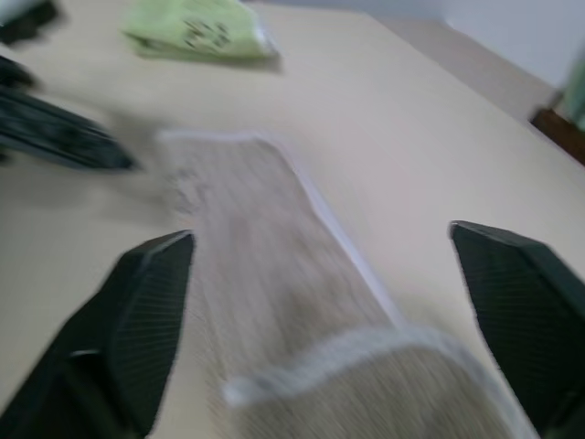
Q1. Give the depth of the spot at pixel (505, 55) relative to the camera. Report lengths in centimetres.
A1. Roughly 64.2 centimetres.

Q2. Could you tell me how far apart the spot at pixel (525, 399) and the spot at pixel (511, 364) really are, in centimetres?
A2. approx 0.7 centimetres

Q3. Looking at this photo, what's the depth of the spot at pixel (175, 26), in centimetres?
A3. About 39.7 centimetres.

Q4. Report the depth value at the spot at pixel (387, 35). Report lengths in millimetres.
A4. 643 millimetres, roughly.

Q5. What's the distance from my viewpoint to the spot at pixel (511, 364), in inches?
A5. I'd estimate 2.9 inches.

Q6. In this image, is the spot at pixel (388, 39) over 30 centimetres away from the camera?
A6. Yes.

